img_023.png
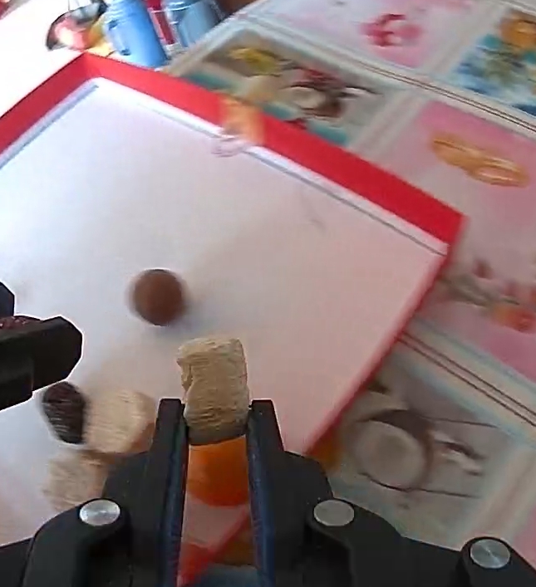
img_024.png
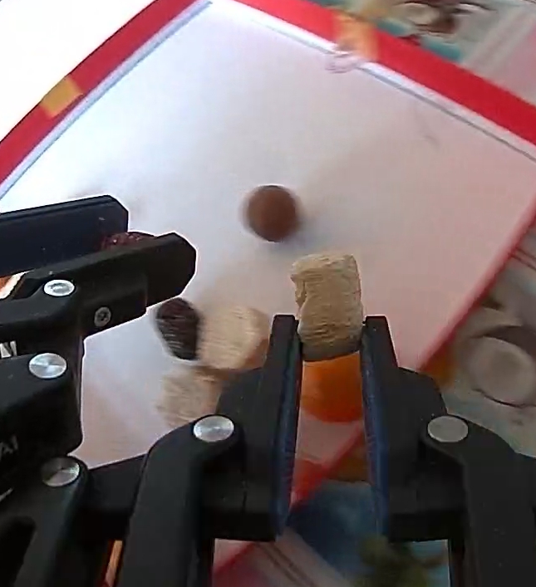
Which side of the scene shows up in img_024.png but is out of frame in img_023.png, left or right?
left
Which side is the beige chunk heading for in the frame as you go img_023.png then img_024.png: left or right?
right
